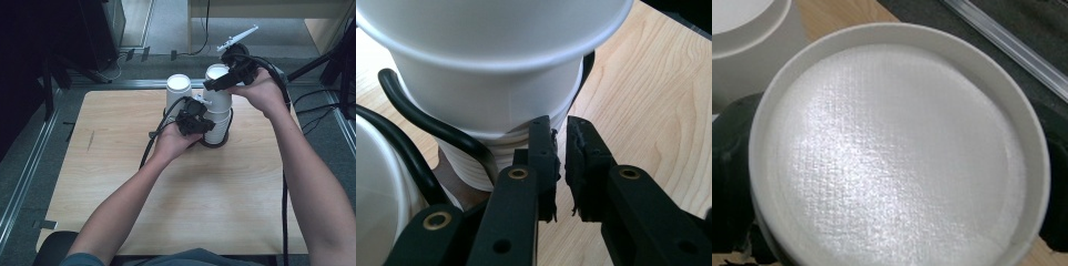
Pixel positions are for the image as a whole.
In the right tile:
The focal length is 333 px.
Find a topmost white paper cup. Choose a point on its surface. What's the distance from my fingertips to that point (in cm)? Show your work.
Where the fingertips would meet: pixel (881, 115), depth ~ 11.2 cm
Topmost white paper cup: pixel (899, 159), depth ~ 7.5 cm
Forward = object depth - fingertip depth = 7.5 - 11.2 = -3.7 cm
Right of the fingertips ~ 0.1 cm
Down from the fingertips ~ 0.8 cm
Total distance = sqrt(forward**2 + right**2 + down**2) = sqrt((-3.7)**2 + 0.1**2 + 0.8**2) = 3.8 cm
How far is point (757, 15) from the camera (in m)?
0.123
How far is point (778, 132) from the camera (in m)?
0.076
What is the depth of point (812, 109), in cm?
7.9
